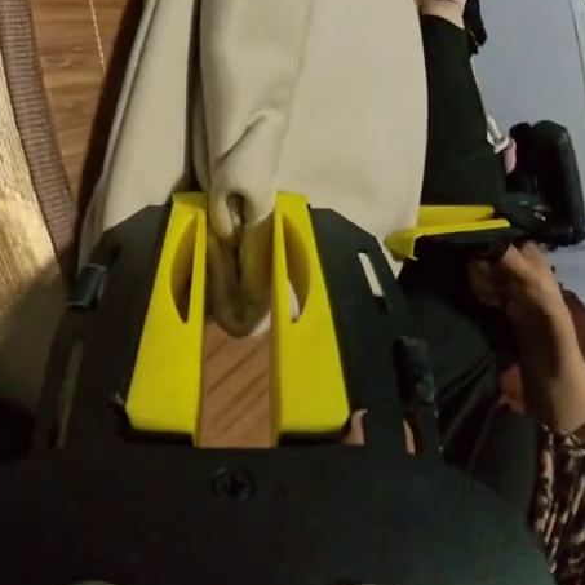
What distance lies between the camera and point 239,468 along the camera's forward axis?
0.058 metres

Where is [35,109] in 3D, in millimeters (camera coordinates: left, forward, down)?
(127, 134, -86)

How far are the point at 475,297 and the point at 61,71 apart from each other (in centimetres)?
52.5

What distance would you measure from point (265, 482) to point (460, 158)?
2.107ft

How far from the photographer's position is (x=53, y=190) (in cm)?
15.3

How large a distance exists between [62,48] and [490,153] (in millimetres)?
666

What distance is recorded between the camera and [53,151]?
148mm

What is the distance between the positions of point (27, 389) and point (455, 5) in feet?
3.350

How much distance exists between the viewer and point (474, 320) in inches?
19.76

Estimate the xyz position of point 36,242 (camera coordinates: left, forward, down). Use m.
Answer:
(0.128, 0.154, -0.020)

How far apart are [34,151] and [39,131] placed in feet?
0.036

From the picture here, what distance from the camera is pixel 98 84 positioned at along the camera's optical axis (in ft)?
0.517

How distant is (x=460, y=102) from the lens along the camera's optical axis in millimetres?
599

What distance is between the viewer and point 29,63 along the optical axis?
0.404 feet

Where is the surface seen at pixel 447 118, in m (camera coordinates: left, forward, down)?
(-0.295, 0.587, -0.299)

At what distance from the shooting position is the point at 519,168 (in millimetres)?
893

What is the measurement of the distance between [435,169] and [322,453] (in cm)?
59.9

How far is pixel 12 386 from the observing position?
0.550 ft
